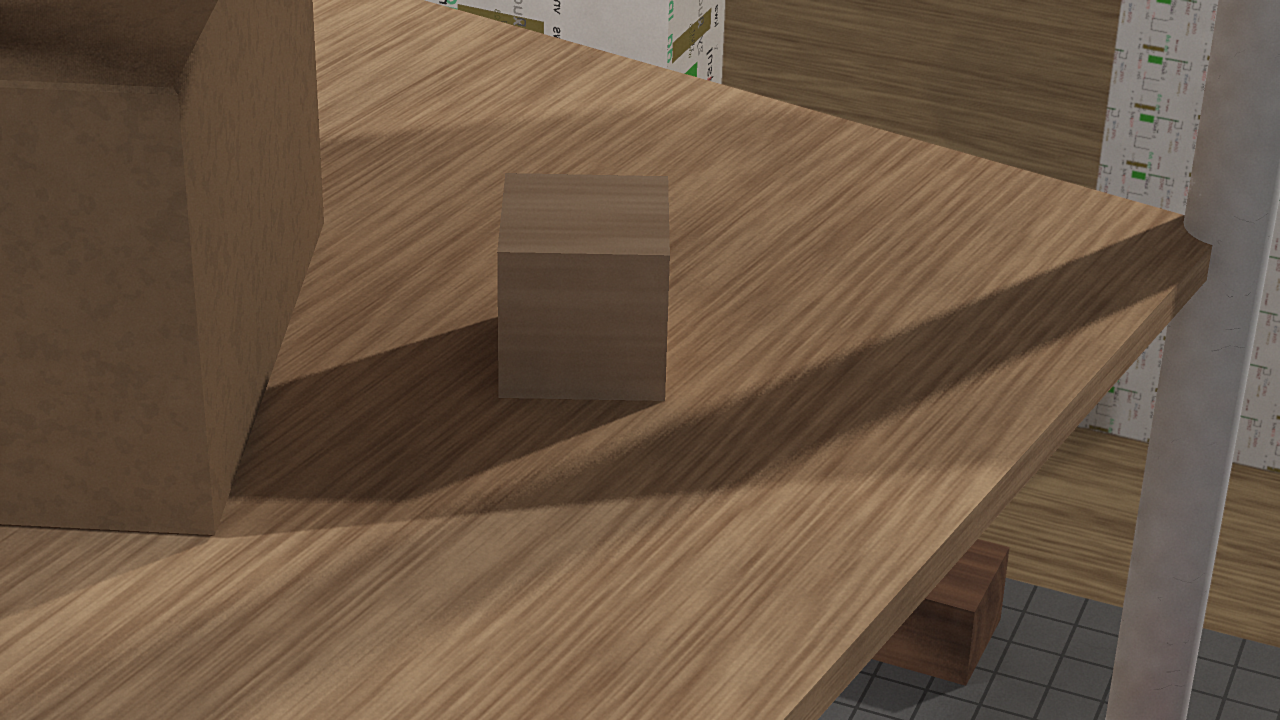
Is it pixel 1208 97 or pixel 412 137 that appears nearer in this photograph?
pixel 1208 97

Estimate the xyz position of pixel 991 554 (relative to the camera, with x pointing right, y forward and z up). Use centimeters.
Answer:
(9.6, 66.6, -5.3)

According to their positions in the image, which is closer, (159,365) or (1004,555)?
(159,365)

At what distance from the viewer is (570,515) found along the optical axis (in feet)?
1.327

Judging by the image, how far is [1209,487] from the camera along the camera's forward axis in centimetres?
51.9

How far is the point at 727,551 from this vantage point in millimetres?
397

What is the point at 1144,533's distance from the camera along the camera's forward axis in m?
0.531

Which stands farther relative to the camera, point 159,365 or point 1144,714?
point 1144,714

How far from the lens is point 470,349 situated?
1.473 feet

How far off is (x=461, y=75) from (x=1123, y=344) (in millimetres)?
172

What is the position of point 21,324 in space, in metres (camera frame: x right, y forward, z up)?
(-0.095, 0.377, 0.005)

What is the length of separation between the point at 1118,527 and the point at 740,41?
1.133 m

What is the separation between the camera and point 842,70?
3138 mm

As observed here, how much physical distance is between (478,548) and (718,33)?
27.3 cm

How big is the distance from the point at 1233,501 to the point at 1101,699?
1.730m

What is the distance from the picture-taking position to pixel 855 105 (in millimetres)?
3050

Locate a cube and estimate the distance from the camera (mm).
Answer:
(583,287), 423 mm

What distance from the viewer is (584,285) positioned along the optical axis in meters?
0.423
